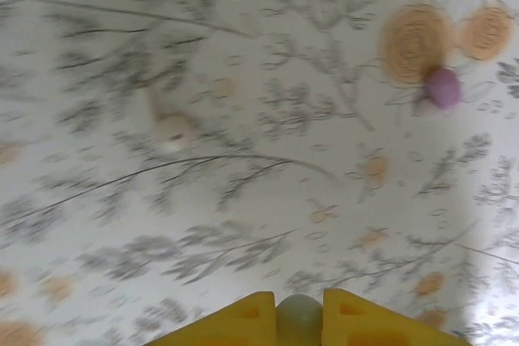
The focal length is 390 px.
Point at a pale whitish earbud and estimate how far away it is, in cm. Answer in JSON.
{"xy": [172, 126], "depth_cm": 17.0}
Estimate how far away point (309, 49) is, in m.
0.179
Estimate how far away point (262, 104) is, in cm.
18.4
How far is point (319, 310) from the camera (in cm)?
9.0
